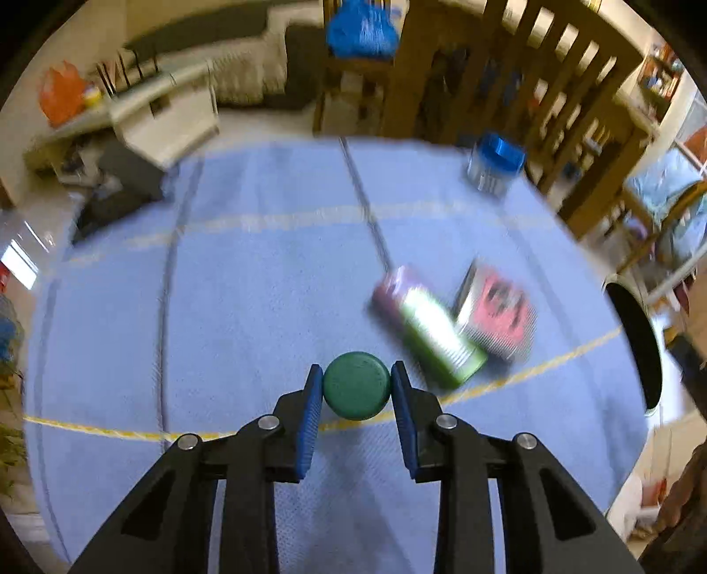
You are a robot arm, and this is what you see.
Operator: How far apart, point to point, are the spot at pixel column 442, row 402 and the spot at pixel column 456, row 263 (inches)? A rough figure will do. Use a full sentence.
Robot: The estimated distance from the spot at pixel column 456, row 263 to the spot at pixel column 442, row 402 is 4 inches.
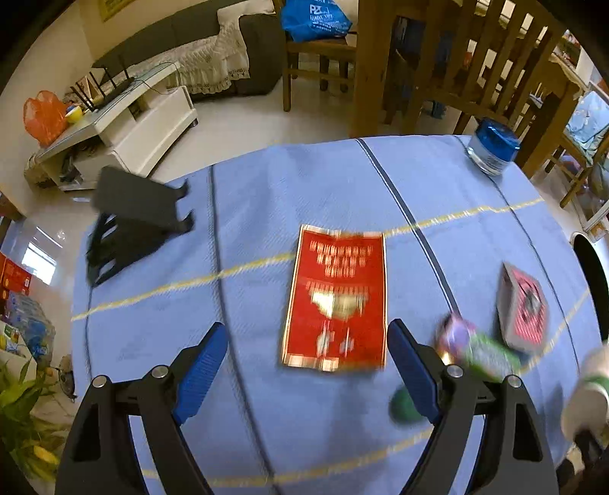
Operator: How far apart, point to point, are the spot at pixel column 163, row 171 and the spot at pixel column 121, row 239 (inches)? A rough figure will do. Use a full sentence.
Robot: The estimated distance from the spot at pixel column 121, row 239 to the spot at pixel column 163, row 171 is 39 inches.
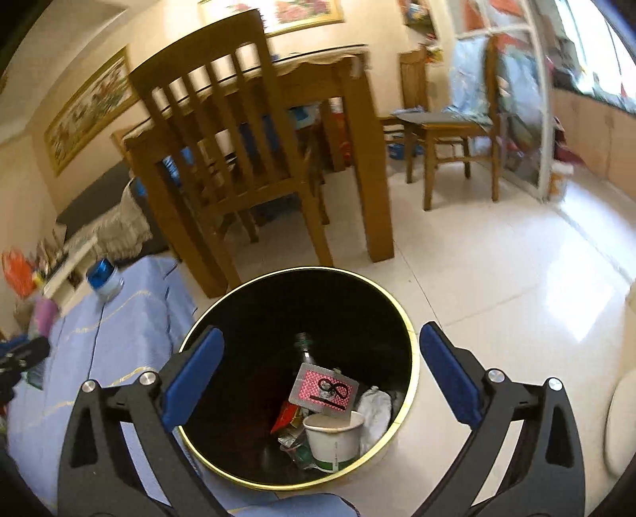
Operator: How far apart, point to point, are the spot at pixel column 230, row 398 and the spot at pixel column 175, row 205 (inches)? A rough figure will do. Use a full sentence.
Robot: The estimated distance from the spot at pixel column 175, row 205 to the spot at pixel column 230, row 398 is 28 inches.
